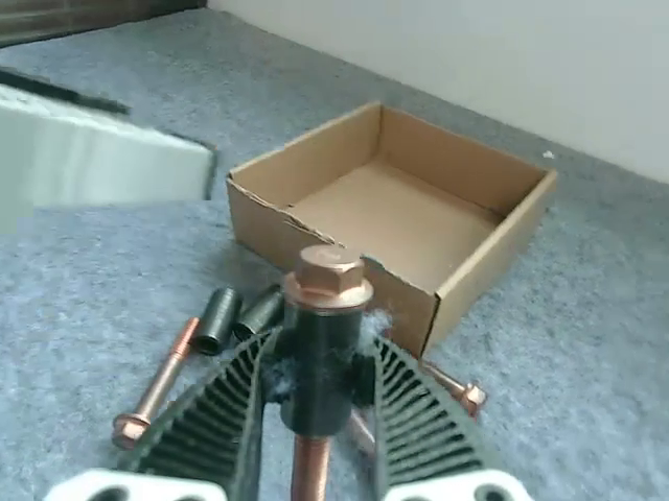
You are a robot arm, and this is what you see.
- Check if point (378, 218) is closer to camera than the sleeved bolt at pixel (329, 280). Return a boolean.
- false
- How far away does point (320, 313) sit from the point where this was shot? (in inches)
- 3.8 in
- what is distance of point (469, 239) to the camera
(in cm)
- 33.0 cm
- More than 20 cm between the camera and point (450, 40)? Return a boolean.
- true
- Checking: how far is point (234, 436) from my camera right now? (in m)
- 0.085 m
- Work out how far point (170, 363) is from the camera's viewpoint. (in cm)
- 23.1 cm
